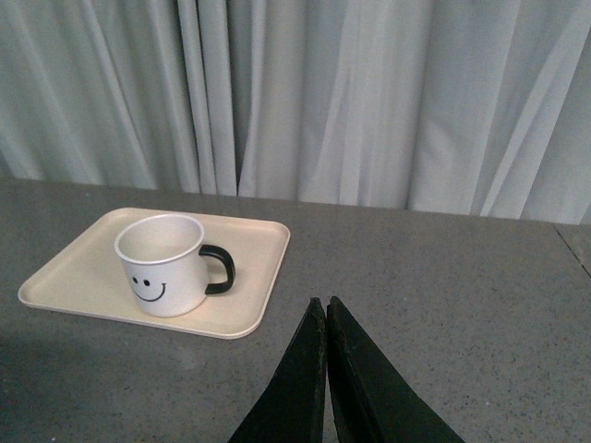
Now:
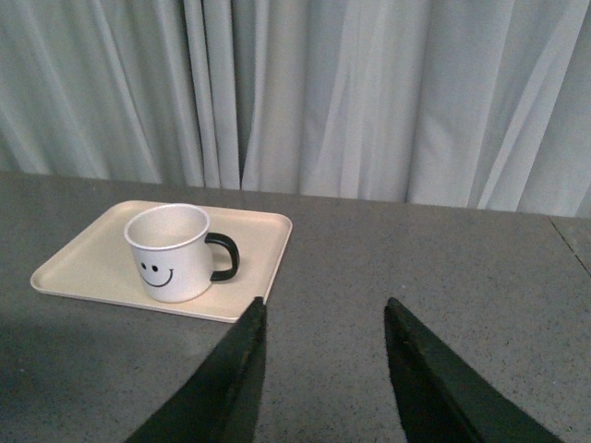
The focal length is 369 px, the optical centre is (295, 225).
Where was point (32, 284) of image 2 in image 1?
[20, 298]
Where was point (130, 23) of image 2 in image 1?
[123, 25]
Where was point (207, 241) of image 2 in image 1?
[201, 253]
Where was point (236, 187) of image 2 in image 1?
[233, 193]
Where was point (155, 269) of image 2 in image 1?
[147, 283]
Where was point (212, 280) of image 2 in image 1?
[207, 293]
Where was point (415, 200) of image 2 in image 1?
[416, 207]
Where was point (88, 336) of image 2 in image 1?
[76, 353]
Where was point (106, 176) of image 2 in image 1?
[100, 182]
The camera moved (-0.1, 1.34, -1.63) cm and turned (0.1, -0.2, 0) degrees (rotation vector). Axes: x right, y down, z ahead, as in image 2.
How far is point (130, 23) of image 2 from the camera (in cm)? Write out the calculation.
In image 1: (123, 25)
Lens distortion: small
Corrected for the turn = (123, 25) rotated by (-0.1, 0.2, 0) degrees = (125, 26)
Parallax in x = 125 - 130 = -5 px, too small to triangulate
Estimated depth ~ 57.6 cm
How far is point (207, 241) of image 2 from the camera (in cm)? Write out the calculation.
In image 1: (201, 253)
Lens distortion: small
Corrected for the turn = (201, 253) rotated by (-0.1, 0.2, 0) degrees = (202, 254)
Parallax in y = 254 - 241 = 13 px
Pixels from centre = 254 - 225 = 29 px
Depth = (focal length * move down - pixels from centre * move ahead) / parallax = (369 * 1.34 - 29 * (-1.63)) / 13 = (494.46 - (-47.27)) / 13 = 541.73 / 13 = 41.7 cm
